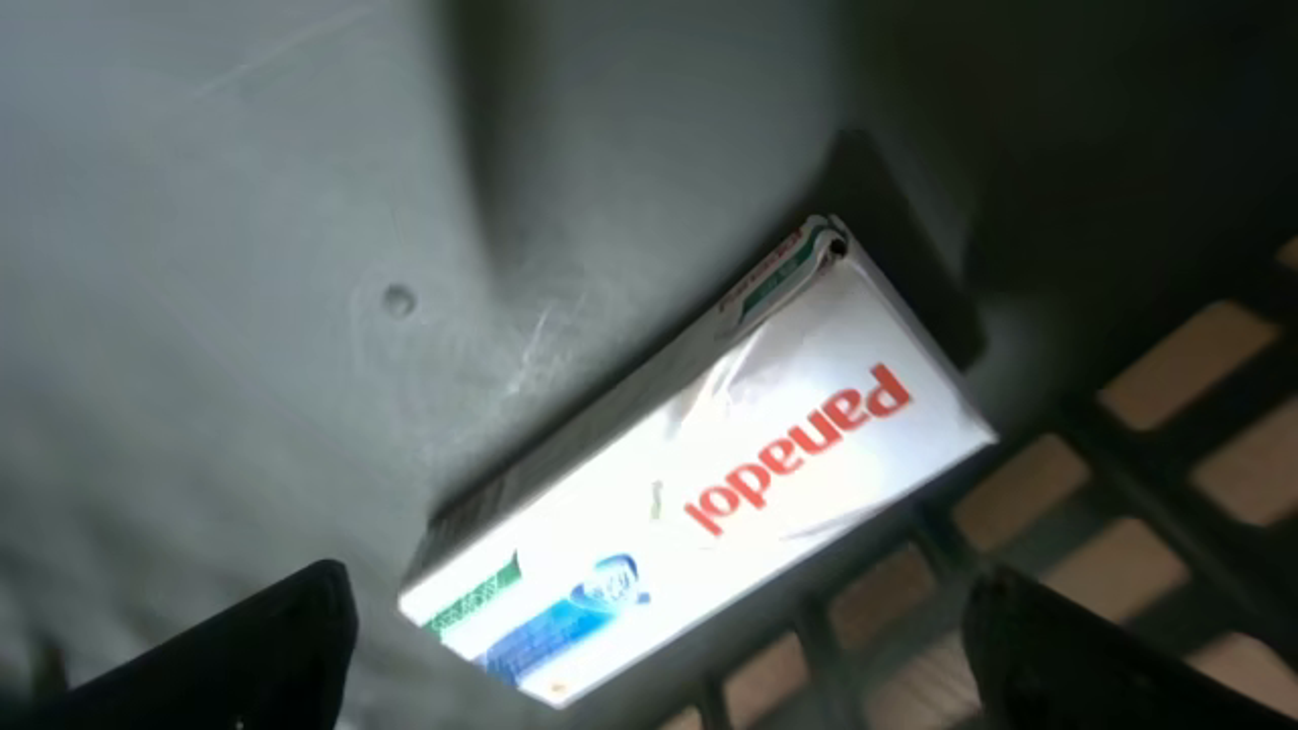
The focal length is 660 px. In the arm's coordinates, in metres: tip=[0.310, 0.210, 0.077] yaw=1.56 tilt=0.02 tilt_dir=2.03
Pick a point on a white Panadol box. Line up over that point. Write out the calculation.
White Panadol box: at (708, 487)
Spot straight below the gripper: (646, 458)
Error right in the image: about 0.012 m
Error up in the image: about -0.007 m
Image right, in the arm's axes = (cos(yaw), sin(yaw)) = (cos(1.56), sin(1.56)) = (0.011, 1.000)
Image up, in the arm's axes = (-sin(yaw), cos(yaw)) = (-1.000, 0.011)
Move = error right * image right + error up * image up = 0.012 * (0.011, 1.000) + (-0.007) * (-1.000, 0.011) = (0.007, 0.012) m
Target = tip + move = (0.310, 0.210) + (0.007, 0.012) = (0.317, 0.222) m
Length of the move = sqrt(0.007^2 + 0.012^2) = 0.014 m
Lined up to begin with (within 0.02 m)? 0.014 < 0.02, so yes
